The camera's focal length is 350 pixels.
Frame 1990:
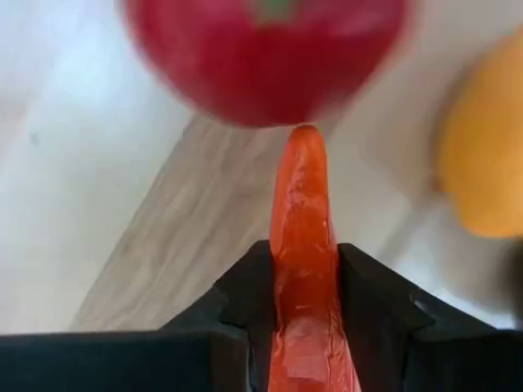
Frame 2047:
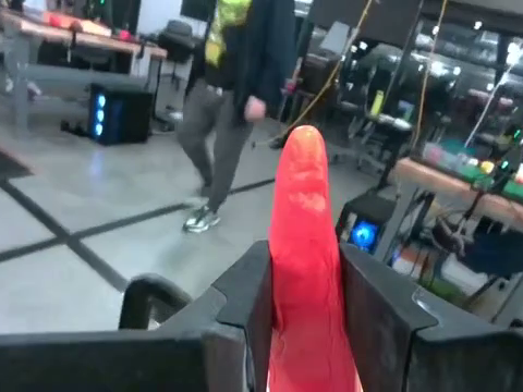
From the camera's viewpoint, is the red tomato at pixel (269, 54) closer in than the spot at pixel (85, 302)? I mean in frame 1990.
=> Yes
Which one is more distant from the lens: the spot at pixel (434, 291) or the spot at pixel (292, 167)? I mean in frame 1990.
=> spot at pixel (434, 291)
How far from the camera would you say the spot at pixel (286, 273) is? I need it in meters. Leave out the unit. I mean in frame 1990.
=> 0.090
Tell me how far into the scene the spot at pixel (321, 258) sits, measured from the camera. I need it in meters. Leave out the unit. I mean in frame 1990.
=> 0.091
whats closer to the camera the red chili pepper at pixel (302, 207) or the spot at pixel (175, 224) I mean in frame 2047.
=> red chili pepper at pixel (302, 207)
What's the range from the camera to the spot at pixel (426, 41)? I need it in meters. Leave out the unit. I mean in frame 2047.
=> 3.689
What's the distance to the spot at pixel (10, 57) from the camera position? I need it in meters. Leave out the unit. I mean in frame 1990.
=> 0.110
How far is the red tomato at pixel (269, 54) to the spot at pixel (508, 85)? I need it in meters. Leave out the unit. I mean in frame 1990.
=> 0.071
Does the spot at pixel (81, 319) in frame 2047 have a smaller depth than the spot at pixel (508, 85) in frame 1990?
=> No
